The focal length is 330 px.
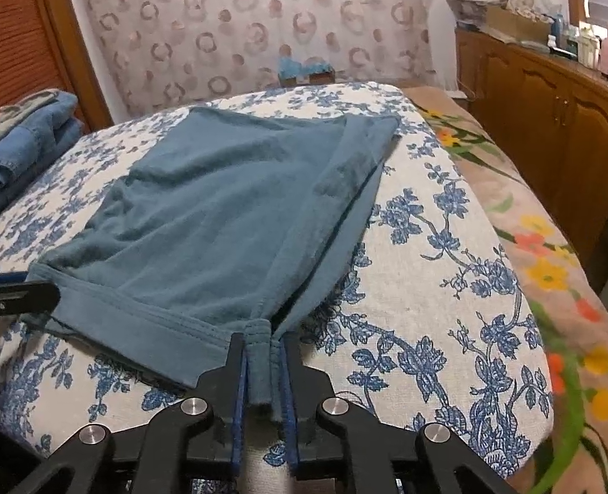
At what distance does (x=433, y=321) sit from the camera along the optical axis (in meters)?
0.14

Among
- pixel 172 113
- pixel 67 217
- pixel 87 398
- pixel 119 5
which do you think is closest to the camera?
pixel 87 398

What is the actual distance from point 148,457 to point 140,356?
87mm

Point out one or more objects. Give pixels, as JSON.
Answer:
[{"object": "peach floral blanket", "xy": [555, 277]}, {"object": "wooden cabinet", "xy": [571, 116]}]

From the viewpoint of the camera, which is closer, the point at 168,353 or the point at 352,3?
the point at 168,353

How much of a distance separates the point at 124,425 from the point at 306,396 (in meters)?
0.09

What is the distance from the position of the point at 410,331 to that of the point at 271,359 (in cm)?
6.1

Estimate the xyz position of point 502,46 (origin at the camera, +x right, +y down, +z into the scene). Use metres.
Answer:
(1.020, -0.980, 1.196)

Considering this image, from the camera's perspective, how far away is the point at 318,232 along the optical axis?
0.17 m

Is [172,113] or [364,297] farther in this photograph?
[172,113]

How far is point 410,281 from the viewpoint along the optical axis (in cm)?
15.7

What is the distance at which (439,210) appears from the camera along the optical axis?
19.6cm

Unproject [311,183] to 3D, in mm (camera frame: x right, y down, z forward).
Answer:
(6, -42, 217)

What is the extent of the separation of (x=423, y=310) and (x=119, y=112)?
262.4cm

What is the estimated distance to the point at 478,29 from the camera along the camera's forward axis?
4.594ft

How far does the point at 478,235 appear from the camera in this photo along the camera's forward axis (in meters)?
0.17

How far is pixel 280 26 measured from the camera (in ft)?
5.72

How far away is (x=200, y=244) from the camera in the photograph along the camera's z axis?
0.18m
